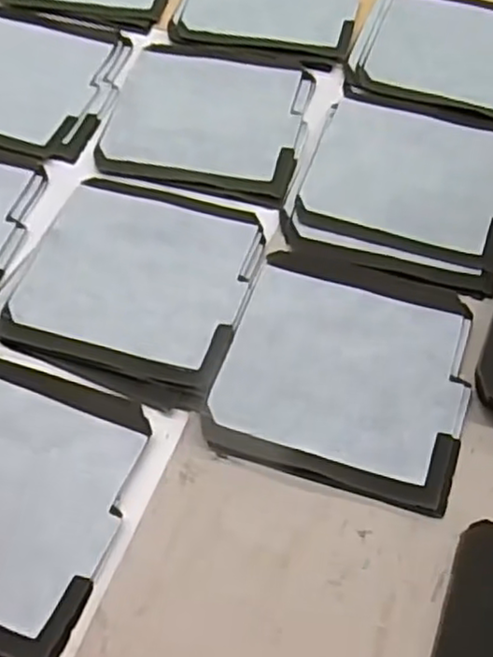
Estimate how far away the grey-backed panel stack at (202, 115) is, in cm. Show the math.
Opposite edges: (114, 103), (299, 137)
Physical span: about 13.5 cm
Span in pixels = sqrt((299 - 114)^2 + (137 - 103)^2) = 188 px
Focal length: about 690 px
Depth = focal length * physical span / span in pixels = 690 * 13.5 / 188 = 49.5 cm
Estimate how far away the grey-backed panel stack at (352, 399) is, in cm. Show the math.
Opposite edges: (231, 341), (466, 411)
Physical span: about 14.1 cm
Span in pixels = sqrt((466 - 231)^2 + (411 - 341)^2) = 245 px
Depth = focal length * physical span / span in pixels = 690 * 14.1 / 245 = 39.7 cm
